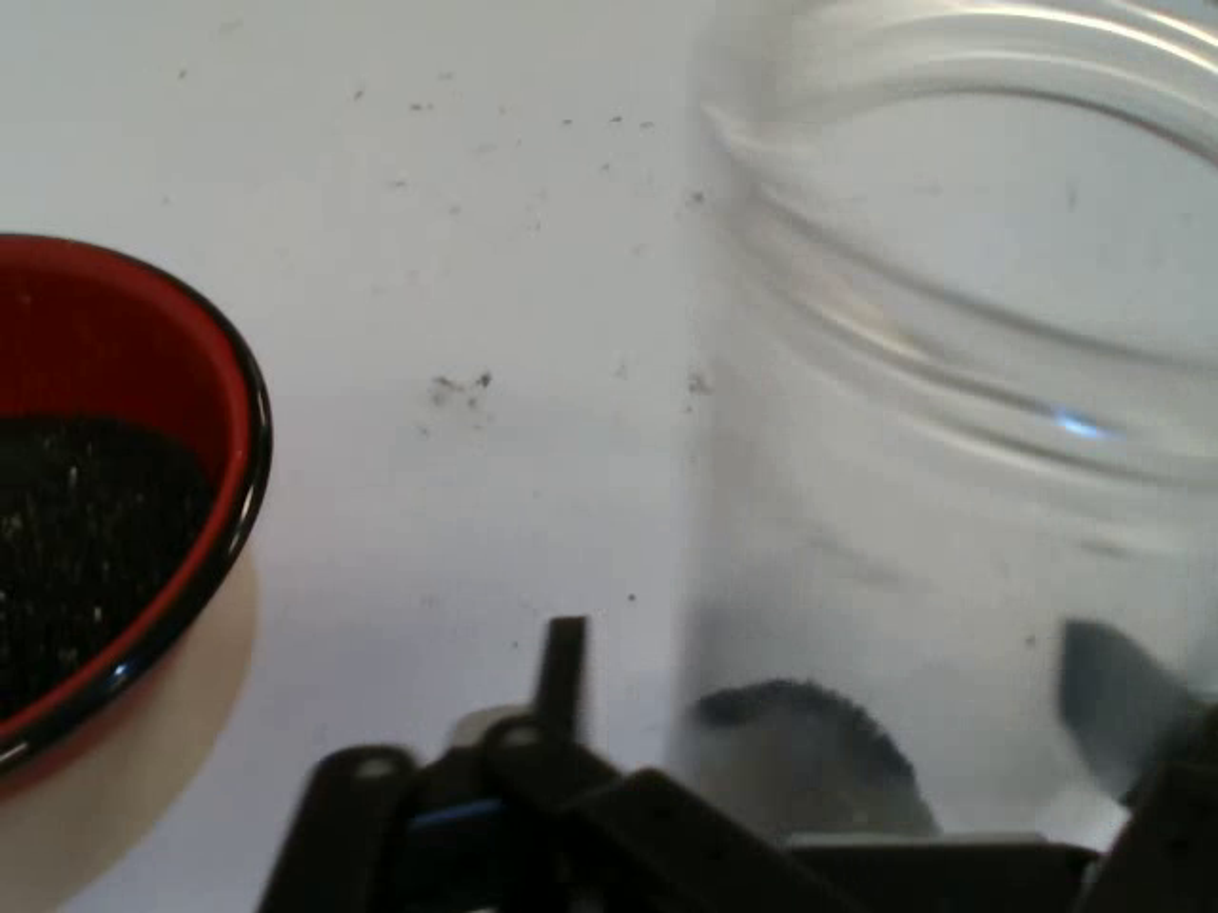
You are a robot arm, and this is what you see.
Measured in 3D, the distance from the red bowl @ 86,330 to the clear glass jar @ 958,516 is 0.228 m.
